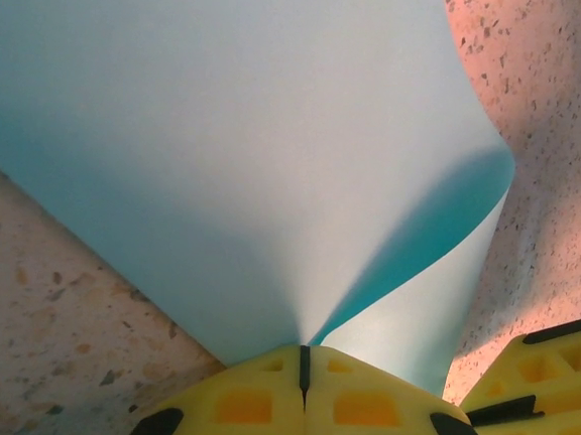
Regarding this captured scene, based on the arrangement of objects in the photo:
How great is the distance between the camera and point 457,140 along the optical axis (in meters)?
0.113

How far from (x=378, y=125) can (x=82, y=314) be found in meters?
0.072

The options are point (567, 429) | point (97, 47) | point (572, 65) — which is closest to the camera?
point (97, 47)

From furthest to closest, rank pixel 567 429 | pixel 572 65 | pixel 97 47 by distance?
pixel 572 65 > pixel 567 429 > pixel 97 47

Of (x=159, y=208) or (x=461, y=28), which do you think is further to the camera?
(x=461, y=28)

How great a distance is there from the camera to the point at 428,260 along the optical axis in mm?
118

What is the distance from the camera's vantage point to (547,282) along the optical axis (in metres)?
0.186

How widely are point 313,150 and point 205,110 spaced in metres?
0.025

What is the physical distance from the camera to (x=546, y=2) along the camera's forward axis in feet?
0.407

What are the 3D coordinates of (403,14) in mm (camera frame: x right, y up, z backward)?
(26, 46, -89)

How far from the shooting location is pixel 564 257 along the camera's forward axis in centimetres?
19.1

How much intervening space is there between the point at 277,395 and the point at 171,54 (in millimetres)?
59

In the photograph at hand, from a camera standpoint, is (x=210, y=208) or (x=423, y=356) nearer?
(x=210, y=208)

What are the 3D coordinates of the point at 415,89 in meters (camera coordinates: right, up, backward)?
(0.031, 0.032, -0.097)

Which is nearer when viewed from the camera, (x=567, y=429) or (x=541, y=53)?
(x=567, y=429)

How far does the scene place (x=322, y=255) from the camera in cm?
9.1

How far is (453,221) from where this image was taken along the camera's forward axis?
121 millimetres

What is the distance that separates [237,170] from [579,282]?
232 millimetres

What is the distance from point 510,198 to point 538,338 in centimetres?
5.0

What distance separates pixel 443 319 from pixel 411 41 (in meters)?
0.089

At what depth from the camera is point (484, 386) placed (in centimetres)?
11.2

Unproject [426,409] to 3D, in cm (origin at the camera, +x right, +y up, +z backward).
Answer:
(2.2, -3.1, -6.2)

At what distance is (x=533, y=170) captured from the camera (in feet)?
0.484
